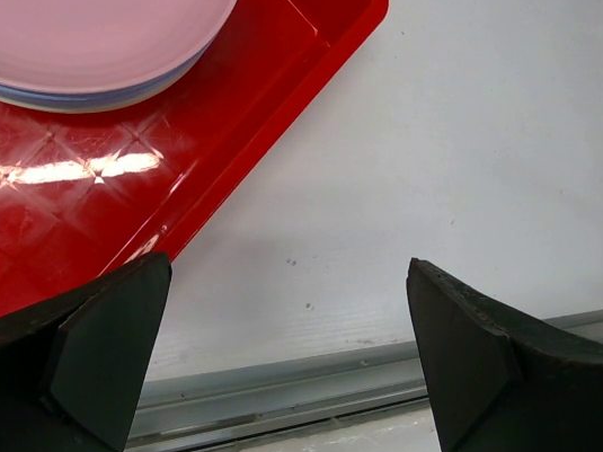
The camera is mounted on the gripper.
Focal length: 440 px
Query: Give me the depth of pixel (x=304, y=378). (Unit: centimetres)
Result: 38.4 centimetres
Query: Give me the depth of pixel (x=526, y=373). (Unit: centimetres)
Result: 7.0 centimetres
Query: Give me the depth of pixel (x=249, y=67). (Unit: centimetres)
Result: 33.4 centimetres
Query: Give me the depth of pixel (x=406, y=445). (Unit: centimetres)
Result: 41.1 centimetres
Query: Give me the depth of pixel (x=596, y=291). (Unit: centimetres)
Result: 49.7 centimetres
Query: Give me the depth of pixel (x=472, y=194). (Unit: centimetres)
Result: 42.4 centimetres
